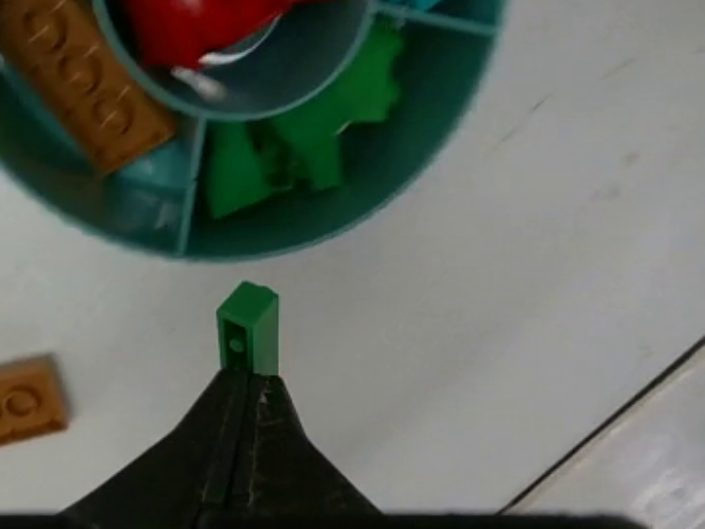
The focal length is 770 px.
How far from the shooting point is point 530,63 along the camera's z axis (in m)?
0.318

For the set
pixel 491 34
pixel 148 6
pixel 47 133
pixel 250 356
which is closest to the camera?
pixel 250 356

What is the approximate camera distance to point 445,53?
0.230m

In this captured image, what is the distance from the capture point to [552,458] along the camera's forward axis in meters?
0.394

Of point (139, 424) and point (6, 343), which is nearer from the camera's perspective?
point (6, 343)

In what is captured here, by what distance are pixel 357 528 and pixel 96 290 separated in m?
0.286

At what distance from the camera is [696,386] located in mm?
396

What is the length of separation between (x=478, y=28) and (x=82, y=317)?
0.190 m

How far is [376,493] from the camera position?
0.373m

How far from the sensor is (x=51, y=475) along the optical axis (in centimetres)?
32.3

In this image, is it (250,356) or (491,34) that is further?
(491,34)

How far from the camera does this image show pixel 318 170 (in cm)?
23.8

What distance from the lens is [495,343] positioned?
0.360 meters

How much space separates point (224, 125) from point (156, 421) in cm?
15.8

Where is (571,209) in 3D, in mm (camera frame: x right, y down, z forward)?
(95, -24, 347)

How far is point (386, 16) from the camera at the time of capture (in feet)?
0.765

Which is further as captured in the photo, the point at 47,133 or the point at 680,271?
the point at 680,271

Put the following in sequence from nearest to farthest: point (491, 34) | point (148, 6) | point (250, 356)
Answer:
point (250, 356), point (148, 6), point (491, 34)

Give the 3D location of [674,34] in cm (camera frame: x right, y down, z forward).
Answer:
(13.1, -9.4, 33.1)

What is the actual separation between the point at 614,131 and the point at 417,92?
0.136 m

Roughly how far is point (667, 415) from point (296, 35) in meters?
0.296

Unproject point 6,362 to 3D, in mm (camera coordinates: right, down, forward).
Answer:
(-142, 40, 299)

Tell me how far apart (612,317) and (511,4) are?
155 millimetres
